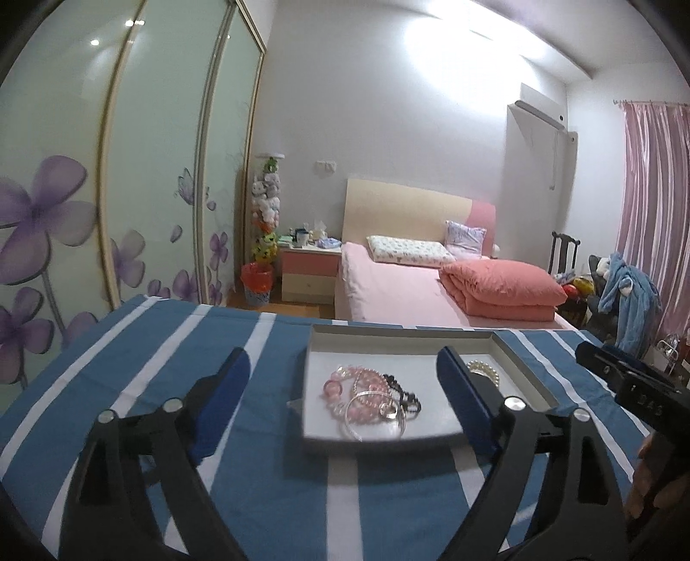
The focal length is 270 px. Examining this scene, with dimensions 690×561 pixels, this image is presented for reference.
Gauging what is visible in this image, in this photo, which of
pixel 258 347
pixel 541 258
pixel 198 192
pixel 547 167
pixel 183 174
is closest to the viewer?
pixel 258 347

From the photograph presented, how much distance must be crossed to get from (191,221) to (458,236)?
208.7 cm

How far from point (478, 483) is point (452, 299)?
1.34 metres

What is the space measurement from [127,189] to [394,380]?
106.8cm

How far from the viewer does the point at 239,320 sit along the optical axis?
43.3cm

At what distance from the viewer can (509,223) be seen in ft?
7.76

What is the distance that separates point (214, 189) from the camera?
151.4 centimetres

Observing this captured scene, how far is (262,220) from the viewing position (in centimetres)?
204.8

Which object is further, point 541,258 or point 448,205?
point 541,258

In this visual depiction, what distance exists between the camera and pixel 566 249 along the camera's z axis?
199.0 centimetres

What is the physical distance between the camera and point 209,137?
4.159 ft

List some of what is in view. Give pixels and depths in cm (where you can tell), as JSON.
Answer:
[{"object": "dark beaded strand", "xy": [403, 389]}, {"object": "shallow white tray", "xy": [524, 380], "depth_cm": 31.7}, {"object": "clear bangle", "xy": [375, 414]}, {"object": "striped blue-and-white cloth", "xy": [151, 345], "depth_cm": 31.9}, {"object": "pink bead bracelets", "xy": [358, 386]}]

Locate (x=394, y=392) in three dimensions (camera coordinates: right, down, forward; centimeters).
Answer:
(6.4, 14.2, 31.5)

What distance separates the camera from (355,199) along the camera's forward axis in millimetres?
2169

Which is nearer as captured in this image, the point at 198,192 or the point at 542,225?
the point at 198,192

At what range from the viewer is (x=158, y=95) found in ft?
2.26

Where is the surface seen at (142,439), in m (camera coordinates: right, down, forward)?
(-0.061, 0.048, 0.051)

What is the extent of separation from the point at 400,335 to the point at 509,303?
3.598 ft
